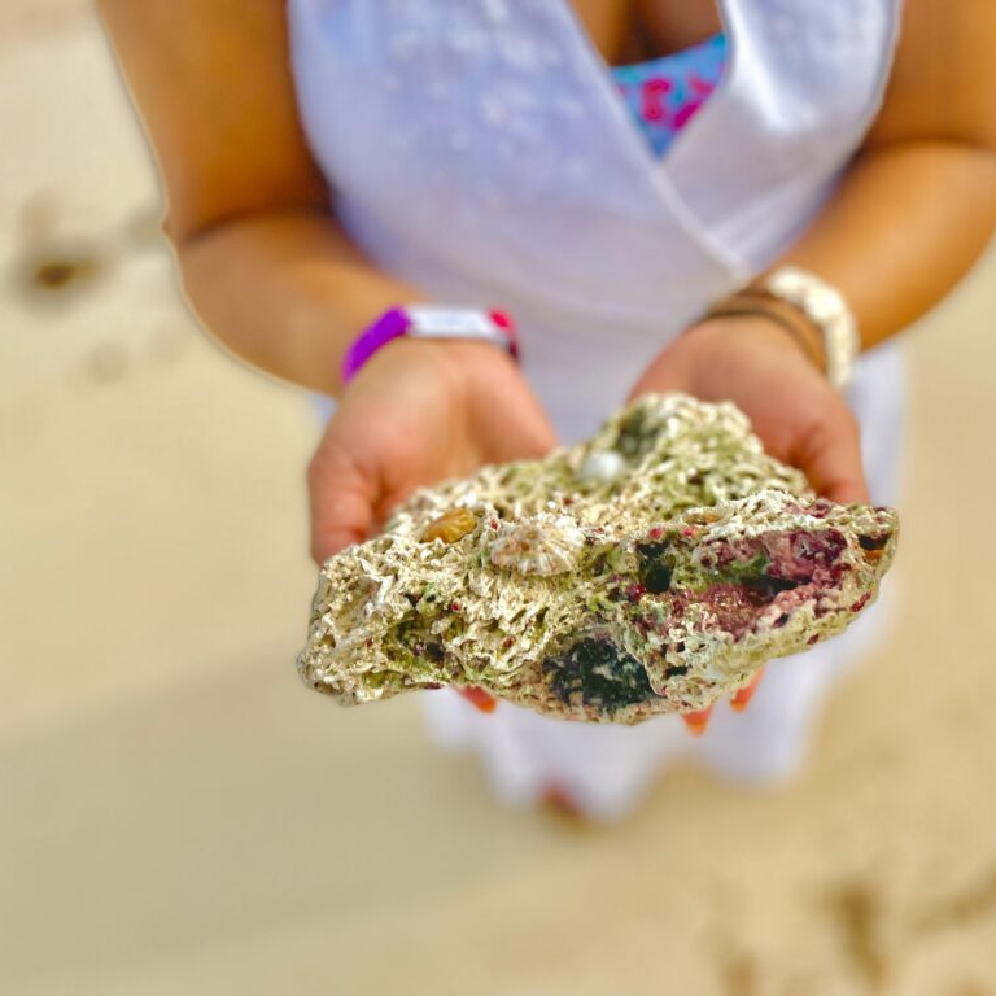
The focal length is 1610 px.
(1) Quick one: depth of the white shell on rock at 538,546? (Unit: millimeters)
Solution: 498 millimeters
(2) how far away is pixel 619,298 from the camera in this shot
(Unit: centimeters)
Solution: 67.8 centimeters
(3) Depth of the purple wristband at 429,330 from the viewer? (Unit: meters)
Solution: 0.613 meters
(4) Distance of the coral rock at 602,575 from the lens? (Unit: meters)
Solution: 0.509 meters
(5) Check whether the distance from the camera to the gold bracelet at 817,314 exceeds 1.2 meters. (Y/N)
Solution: N
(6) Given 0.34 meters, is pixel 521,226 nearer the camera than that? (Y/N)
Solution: N
